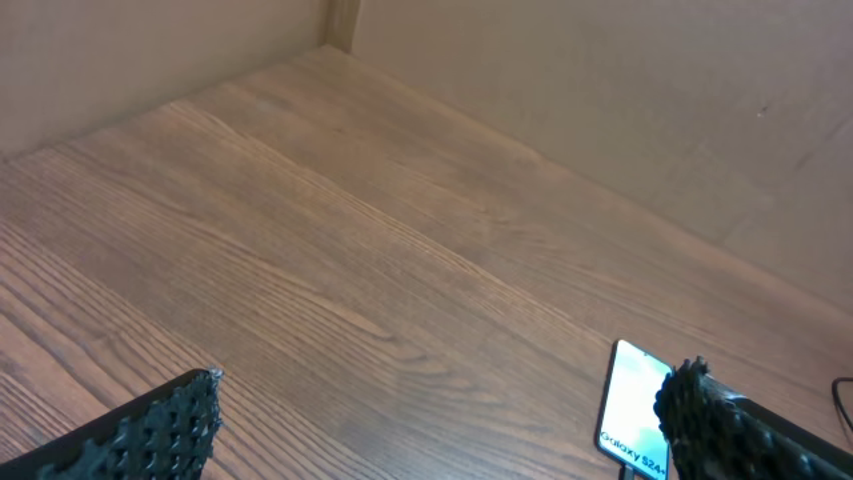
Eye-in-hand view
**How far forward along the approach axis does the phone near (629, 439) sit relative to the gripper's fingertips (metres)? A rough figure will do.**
0.24

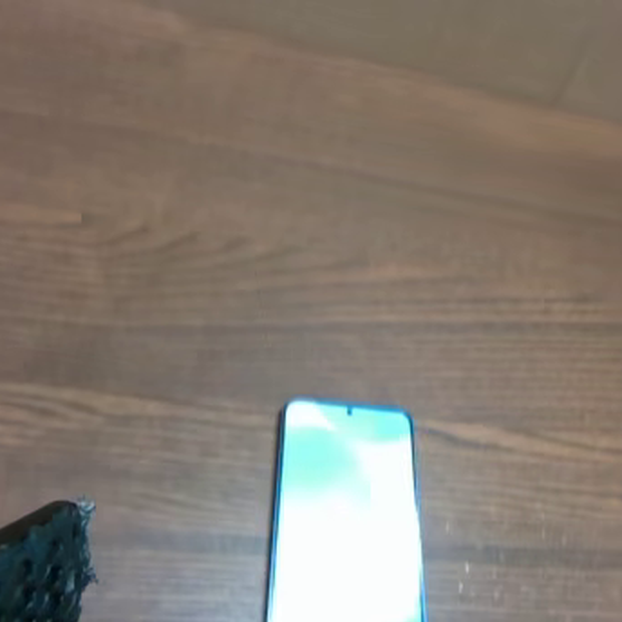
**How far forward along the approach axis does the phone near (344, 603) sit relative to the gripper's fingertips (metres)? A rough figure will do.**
0.12

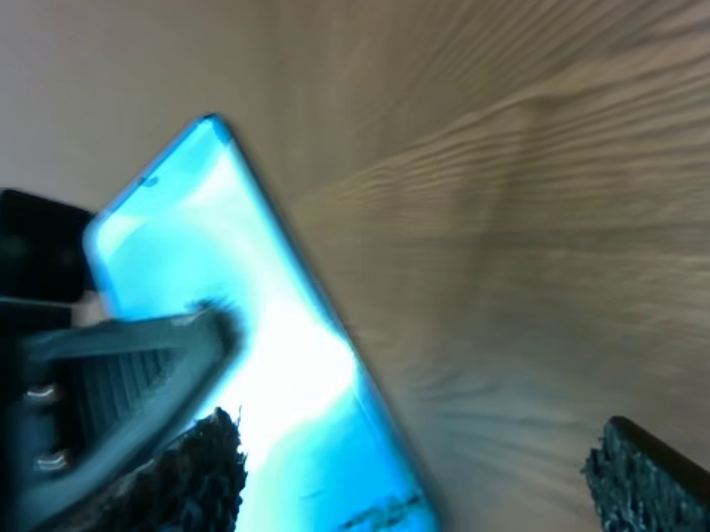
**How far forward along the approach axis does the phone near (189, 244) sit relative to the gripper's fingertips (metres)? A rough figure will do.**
0.06

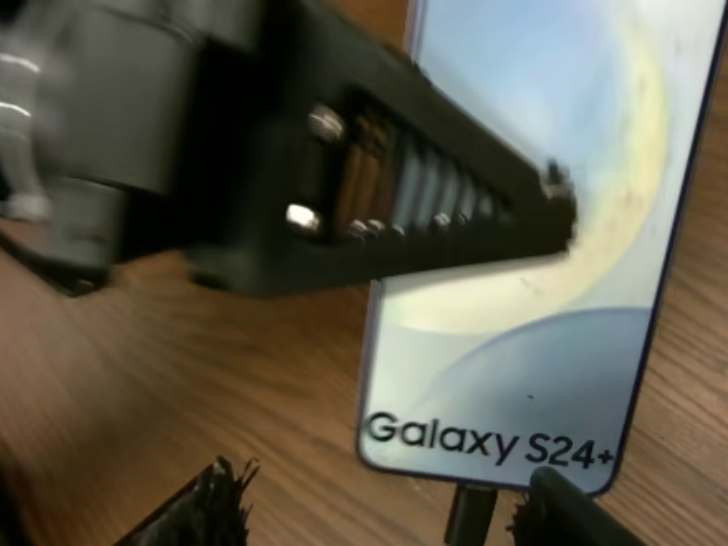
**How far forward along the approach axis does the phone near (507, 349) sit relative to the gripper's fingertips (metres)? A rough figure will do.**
0.05

